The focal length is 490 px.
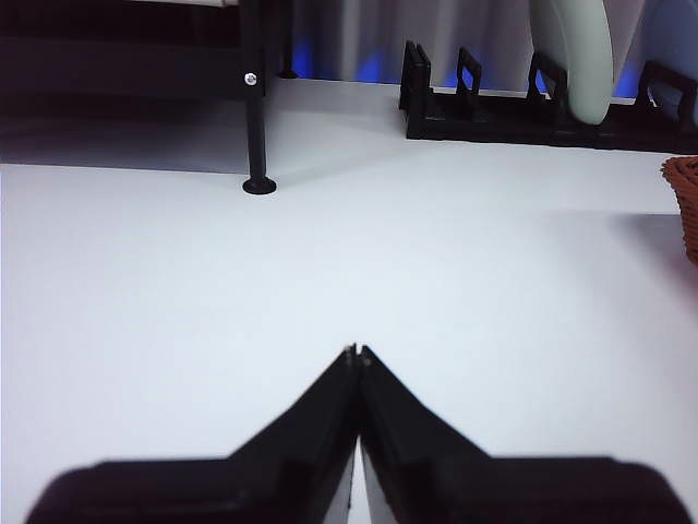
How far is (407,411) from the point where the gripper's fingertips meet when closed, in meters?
0.040

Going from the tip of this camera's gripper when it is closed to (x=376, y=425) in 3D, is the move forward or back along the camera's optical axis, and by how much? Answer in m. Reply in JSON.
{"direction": "back", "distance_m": 0.043}

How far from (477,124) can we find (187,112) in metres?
0.327

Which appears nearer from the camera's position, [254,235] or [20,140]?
[254,235]

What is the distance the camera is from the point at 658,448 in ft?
0.769

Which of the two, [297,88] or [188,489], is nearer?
[188,489]

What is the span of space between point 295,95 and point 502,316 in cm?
45.6

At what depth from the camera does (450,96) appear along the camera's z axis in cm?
60.9

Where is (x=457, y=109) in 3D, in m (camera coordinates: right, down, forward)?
(0.116, -0.178, 0.576)

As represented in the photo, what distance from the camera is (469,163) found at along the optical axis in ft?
1.639

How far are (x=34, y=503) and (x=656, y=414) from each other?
28.5 cm

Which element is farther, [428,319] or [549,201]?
[549,201]

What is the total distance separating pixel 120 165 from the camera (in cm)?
44.8

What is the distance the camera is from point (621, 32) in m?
0.691

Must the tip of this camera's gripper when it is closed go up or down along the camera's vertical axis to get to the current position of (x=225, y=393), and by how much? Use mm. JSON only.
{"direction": "down", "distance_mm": 38}

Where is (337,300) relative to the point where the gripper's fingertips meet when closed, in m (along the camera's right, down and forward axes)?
(-0.012, -0.003, 0.177)

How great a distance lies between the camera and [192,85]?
0.362 metres

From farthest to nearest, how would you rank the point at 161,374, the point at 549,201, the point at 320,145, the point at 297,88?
the point at 297,88, the point at 320,145, the point at 549,201, the point at 161,374

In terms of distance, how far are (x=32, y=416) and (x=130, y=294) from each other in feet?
0.299

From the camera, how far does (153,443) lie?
22.2 cm

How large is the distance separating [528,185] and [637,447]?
28.0cm

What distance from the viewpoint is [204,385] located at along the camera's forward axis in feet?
0.820

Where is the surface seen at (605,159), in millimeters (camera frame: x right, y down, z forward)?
(262, -108, 525)

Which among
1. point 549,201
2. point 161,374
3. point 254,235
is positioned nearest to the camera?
point 161,374

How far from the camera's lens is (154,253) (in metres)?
0.339

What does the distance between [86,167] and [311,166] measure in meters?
0.198

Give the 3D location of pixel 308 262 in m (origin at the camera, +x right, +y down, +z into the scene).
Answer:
(-0.034, 0.000, 0.343)
